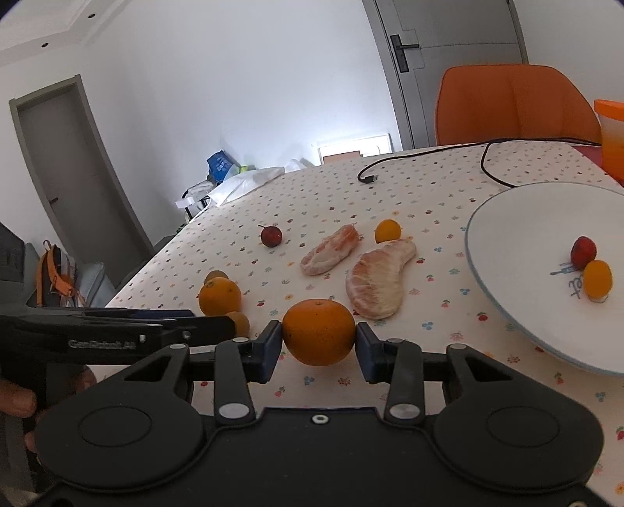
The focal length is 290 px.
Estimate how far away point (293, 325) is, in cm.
12.7
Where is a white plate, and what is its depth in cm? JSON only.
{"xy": [521, 236], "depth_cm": 19.3}
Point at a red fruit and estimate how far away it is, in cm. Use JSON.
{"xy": [272, 234], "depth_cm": 32.7}
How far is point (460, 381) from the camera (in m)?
0.07
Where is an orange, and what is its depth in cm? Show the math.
Location: (317, 328)
Endpoints: (318, 299), (318, 366)
Span in pixels = 366 − 299 = 67 px
True span ≈ 3.1 cm
Depth = focal length × true span / span in pixels = 290 × 3.1 / 67 = 13.4 cm
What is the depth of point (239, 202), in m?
0.53
